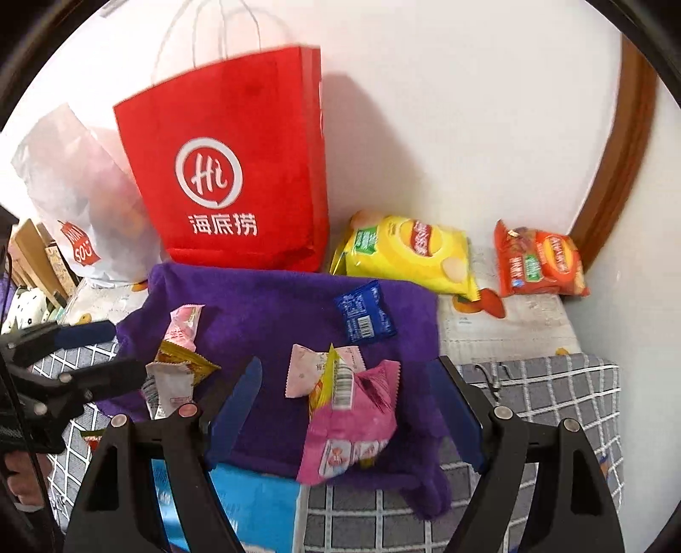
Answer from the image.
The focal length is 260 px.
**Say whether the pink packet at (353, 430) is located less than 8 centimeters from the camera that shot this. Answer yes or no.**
No.

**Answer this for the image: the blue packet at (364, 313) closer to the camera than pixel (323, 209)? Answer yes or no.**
Yes.

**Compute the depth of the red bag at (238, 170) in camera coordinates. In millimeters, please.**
224 millimeters or so.

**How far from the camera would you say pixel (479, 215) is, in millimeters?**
Somewhere near 368 millimeters.

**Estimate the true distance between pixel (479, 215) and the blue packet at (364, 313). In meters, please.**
Somewhere around 0.259 meters.

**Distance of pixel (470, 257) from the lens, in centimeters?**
Roughly 38.4 centimeters from the viewpoint.

